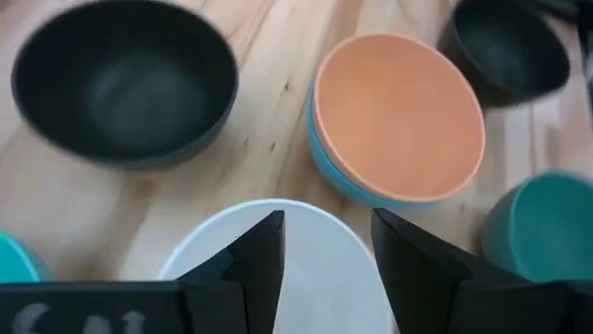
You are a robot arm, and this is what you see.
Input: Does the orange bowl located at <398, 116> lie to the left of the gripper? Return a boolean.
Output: False
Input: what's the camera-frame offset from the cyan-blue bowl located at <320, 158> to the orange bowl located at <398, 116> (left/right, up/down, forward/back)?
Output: Right: 8.4 centimetres / up: 4.5 centimetres / forward: 6.7 centimetres.
